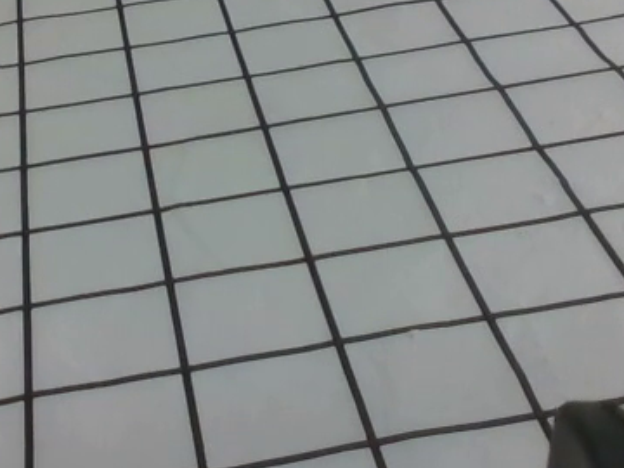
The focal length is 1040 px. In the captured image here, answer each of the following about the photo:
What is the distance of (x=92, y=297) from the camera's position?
365 mm

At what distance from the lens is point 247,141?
1.415ft

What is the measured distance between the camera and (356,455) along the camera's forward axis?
31.4 centimetres

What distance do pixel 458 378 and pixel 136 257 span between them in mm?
124

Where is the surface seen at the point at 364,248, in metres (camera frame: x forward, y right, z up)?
(0.382, 0.019, -0.005)

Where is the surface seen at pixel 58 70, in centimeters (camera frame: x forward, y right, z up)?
(47.7, -11.8, 7.6)

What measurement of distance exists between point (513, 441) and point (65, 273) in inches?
6.52

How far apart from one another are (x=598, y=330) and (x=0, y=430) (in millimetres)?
193

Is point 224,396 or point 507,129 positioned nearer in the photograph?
point 224,396

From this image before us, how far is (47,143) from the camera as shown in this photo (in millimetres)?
434

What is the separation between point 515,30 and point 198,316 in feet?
0.73

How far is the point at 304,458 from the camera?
0.31 meters

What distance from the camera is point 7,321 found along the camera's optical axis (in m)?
0.36

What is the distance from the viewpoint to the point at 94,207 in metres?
0.40

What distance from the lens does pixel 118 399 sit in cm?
33.0

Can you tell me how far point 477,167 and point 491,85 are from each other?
0.187 feet

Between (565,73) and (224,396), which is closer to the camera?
(224,396)

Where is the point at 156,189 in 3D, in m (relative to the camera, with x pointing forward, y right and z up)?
(0.409, -0.061, 0.017)

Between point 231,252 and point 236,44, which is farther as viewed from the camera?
point 236,44

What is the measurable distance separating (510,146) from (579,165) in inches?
1.08

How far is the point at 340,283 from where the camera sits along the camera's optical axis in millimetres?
368
